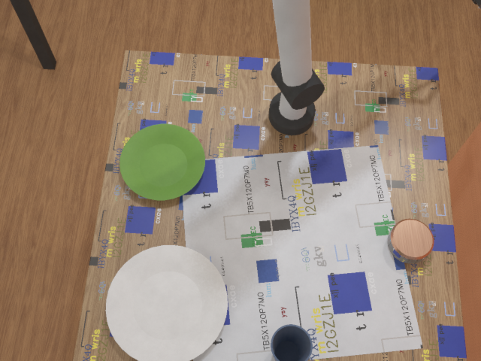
Operator: Find the depth of the cup at (291, 344). Give it in m. Round it.
Robot: Its depth is about 1.09 m.
Operator: Camera distance of the can at (410, 241), in m? Round it.
Robot: I'd estimate 1.15 m.
Operator: How far does the plate at (162, 162) lie from the point of view of this shot, in m? Round it.
Robot: Maybe 1.25 m.
Operator: Estimate how far from the lens pixel (287, 90) is. Give it in m. Round it.
Robot: Estimated at 1.15 m.
Operator: Of the two, pixel (302, 129) and pixel (92, 89), which one is farther back?
Robot: Pixel (92, 89) lies farther out.
